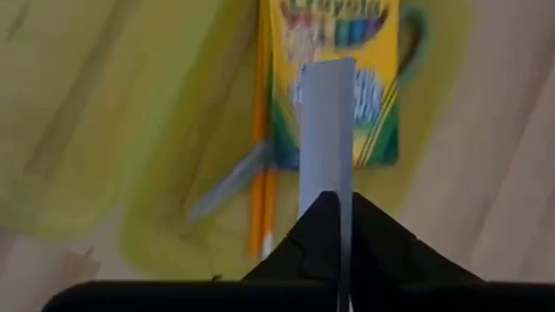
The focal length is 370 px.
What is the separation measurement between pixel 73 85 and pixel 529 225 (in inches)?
12.73

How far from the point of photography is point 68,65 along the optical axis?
207mm

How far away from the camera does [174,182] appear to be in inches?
8.69

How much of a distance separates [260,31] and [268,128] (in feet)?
0.20

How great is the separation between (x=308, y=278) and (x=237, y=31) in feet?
0.61

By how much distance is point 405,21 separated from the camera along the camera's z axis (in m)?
0.24

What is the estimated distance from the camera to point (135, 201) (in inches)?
8.54

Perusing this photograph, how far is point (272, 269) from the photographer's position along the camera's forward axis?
0.209 feet

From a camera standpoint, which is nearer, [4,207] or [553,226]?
[4,207]

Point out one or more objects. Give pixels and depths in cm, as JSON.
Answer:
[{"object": "yellow case", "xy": [79, 90], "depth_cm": 20.9}]

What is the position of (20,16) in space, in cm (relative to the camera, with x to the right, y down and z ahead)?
(-13.3, -7.3, 20.2)

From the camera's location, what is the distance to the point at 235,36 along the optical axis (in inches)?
8.66

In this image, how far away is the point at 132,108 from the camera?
0.21 m

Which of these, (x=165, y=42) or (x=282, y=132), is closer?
(x=282, y=132)

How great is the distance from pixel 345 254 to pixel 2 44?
21.2 cm

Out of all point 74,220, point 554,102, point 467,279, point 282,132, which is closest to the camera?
point 467,279

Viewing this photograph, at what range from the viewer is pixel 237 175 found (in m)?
0.22

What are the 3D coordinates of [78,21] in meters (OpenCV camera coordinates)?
(-0.107, -0.073, 0.207)
